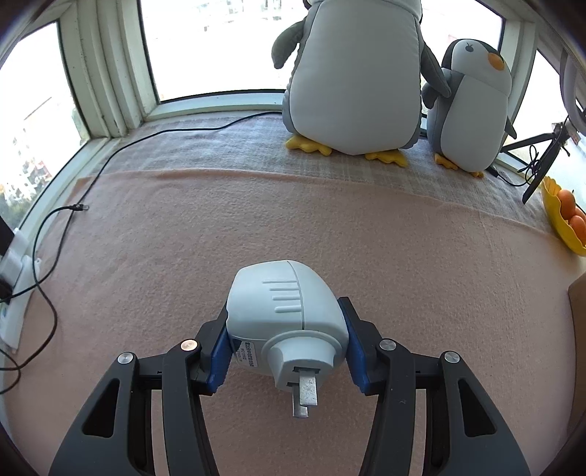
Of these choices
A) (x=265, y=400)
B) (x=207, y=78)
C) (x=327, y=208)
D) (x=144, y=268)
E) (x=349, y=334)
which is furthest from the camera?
(x=207, y=78)

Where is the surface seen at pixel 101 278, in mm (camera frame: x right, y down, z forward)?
(-169, 32, 149)

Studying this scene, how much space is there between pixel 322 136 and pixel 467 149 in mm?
210

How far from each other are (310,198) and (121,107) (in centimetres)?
39.7

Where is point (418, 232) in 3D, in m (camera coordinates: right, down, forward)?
(0.119, -0.010, 0.182)

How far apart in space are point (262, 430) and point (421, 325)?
0.417 ft

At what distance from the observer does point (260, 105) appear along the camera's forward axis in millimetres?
308

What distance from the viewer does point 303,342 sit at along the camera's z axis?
7.8 centimetres

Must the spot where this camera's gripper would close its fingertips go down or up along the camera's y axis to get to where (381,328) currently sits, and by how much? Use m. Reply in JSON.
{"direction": "down", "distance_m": 0.023}

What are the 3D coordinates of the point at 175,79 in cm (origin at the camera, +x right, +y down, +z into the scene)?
(-21.3, -30.9, 29.9)

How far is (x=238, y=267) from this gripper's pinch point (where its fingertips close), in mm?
51

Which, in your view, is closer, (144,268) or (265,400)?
(265,400)

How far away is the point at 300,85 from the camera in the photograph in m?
0.199

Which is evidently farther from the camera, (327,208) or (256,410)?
(327,208)

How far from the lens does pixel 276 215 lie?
0.189 m

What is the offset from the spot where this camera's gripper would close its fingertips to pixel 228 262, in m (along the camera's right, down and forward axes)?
(-0.044, -0.020, 0.033)

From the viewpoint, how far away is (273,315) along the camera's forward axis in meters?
0.083

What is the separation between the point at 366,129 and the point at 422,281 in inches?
6.56

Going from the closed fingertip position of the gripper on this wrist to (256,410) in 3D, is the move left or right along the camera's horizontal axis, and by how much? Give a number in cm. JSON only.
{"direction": "left", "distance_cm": 1.9}

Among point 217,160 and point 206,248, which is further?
point 217,160

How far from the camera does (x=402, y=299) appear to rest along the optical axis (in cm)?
14.6

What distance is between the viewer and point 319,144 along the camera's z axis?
0.242 metres

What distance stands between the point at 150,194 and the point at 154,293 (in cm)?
12.0

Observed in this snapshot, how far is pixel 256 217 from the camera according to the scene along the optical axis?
188 millimetres

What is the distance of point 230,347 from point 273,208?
130 mm

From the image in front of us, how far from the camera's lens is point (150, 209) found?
19.5 centimetres

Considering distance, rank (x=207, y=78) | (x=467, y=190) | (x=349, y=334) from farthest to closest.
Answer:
(x=207, y=78), (x=467, y=190), (x=349, y=334)
